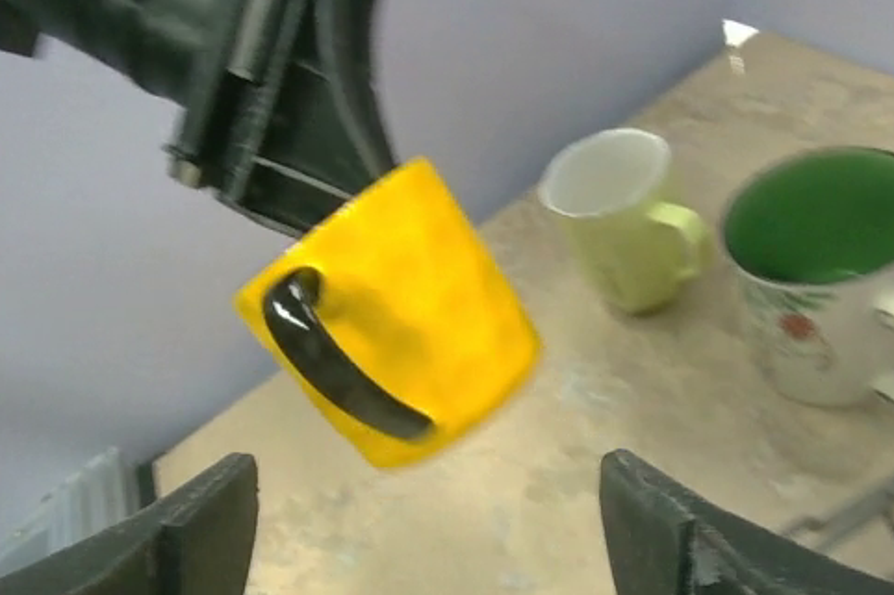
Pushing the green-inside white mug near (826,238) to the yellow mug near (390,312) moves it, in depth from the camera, closer
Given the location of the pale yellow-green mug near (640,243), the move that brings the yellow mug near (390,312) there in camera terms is 5.8 inches right, 2.7 inches up and 9.3 inches forward.
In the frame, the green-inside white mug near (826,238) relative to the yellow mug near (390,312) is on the right.
